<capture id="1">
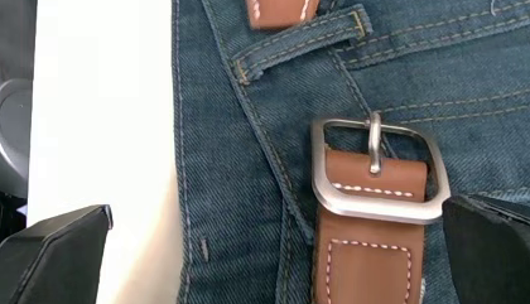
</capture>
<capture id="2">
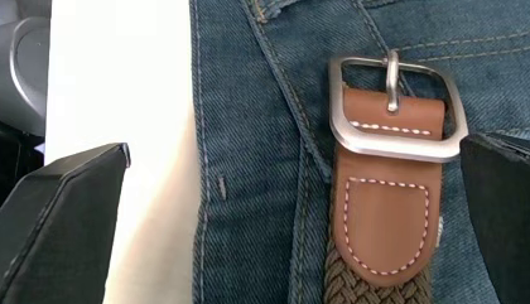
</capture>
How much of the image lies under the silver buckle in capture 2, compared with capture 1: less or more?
more
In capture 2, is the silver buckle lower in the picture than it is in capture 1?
no
